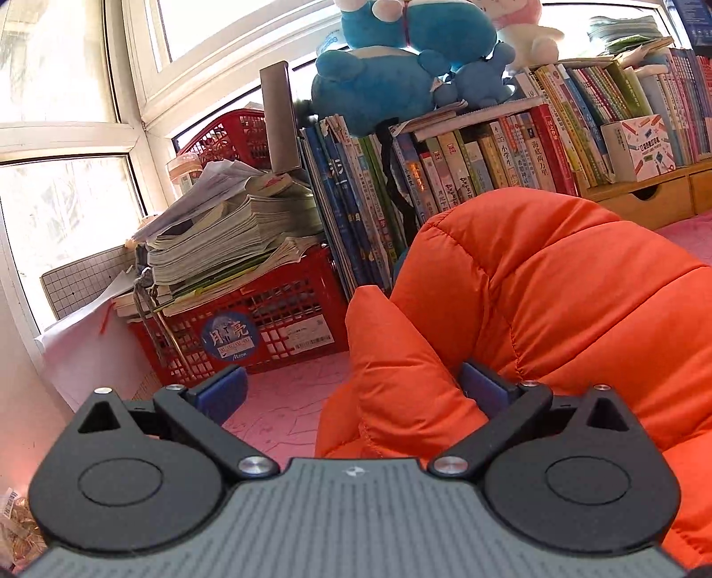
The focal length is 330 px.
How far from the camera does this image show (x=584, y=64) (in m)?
0.356

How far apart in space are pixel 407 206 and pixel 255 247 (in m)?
0.188

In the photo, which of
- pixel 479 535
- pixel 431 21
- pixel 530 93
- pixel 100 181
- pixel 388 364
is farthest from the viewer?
pixel 100 181

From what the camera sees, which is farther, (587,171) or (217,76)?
(217,76)

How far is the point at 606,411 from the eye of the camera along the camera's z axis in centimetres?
6.8

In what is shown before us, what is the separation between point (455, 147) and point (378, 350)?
1.209 feet

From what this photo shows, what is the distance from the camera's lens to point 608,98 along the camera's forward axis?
1.193 ft

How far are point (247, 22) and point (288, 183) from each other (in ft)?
1.436

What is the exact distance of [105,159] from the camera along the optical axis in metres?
0.523

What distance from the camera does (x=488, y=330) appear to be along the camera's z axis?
0.140 metres

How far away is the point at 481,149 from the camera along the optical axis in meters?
0.416

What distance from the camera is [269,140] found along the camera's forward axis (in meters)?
0.381

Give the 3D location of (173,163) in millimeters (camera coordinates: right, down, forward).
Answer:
(-249, -170, 385)

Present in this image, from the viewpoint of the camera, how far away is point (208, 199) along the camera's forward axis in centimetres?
38.0

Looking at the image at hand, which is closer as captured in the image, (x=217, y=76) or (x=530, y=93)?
(x=530, y=93)

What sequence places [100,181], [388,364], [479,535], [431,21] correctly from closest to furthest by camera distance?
[479,535] → [388,364] → [431,21] → [100,181]

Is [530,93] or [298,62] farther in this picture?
[298,62]

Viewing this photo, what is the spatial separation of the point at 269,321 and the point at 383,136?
28.7 cm

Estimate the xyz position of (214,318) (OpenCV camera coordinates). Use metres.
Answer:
(-0.205, 0.044, 0.454)

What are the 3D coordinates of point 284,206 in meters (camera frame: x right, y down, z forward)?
(-0.094, -0.108, 0.425)

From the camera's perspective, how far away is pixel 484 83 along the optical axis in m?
0.376

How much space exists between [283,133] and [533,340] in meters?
0.372

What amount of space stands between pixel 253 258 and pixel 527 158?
15.36 inches
